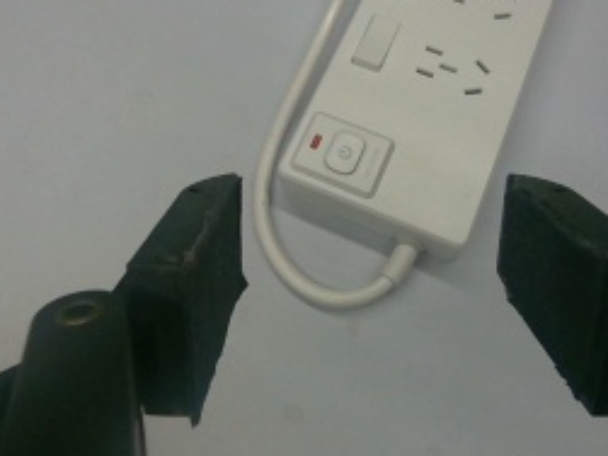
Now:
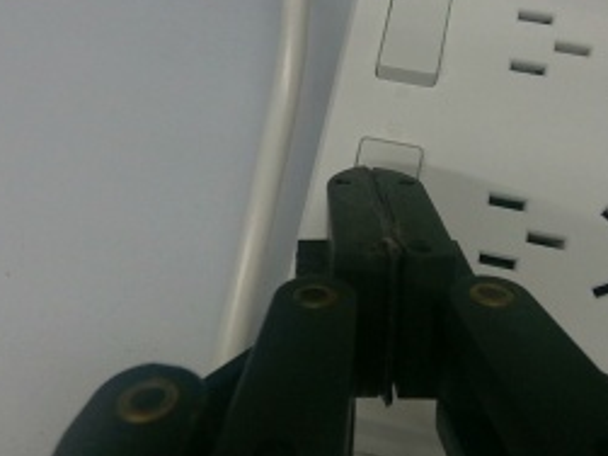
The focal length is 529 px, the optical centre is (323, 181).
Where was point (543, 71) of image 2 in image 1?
[463, 2]
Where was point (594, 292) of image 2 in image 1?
[465, 92]
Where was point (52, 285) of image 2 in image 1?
[196, 71]
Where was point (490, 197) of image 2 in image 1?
[427, 47]
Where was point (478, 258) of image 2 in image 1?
[416, 70]
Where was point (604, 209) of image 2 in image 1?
[476, 60]
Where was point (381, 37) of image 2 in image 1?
out of view
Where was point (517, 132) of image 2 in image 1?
[445, 24]
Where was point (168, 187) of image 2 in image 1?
[266, 37]
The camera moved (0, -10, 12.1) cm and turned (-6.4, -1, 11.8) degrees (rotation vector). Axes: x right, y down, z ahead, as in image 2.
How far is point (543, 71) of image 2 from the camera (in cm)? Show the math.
In image 1: (463, 2)
Lens distortion: small
Without the rotation = (463, 2) rotated by (6.4, 1, -11.8) degrees = (432, -95)
Disparity in y = -95 - 71 = -166 px
Pixels from centre = -95 - 181 = -276 px
Depth = (focal length * move down - pixels from centre * move ahead) / disparity = (529 * (-10) - (-276) * 12.1) / (-166) = (-5290 - (-3339.6)) / (-166) = -1950.4 / (-166) = 11.7 cm
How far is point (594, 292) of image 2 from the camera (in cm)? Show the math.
In image 1: (465, 92)
Lens distortion: small
Without the rotation = (465, 92) rotated by (6.4, 1, -11.8) degrees = (451, 0)
Disparity in y = 0 - 292 = -292 px
Pixels from centre = 0 - 181 = -181 px
Depth = (focal length * move down - pixels from centre * move ahead) / disparity = (529 * (-10) - (-181) * 12.1) / (-292) = (-5290 - (-2190.1)) / (-292) = -3099.9 / (-292) = 10.6 cm
